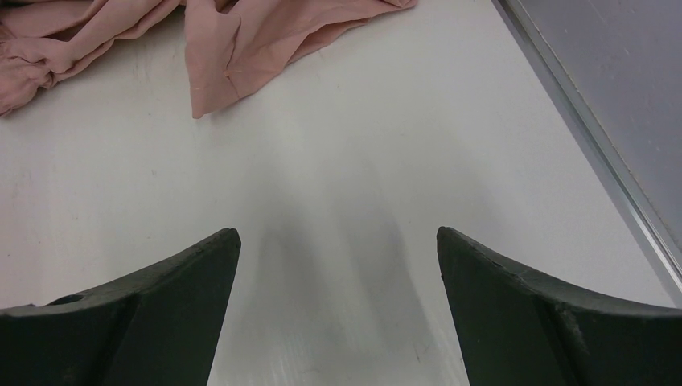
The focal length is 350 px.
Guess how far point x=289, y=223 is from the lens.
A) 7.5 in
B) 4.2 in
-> A)
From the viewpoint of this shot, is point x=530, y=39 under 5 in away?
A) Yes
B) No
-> B)
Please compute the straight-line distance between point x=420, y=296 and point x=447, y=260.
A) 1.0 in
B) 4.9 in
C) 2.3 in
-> C)
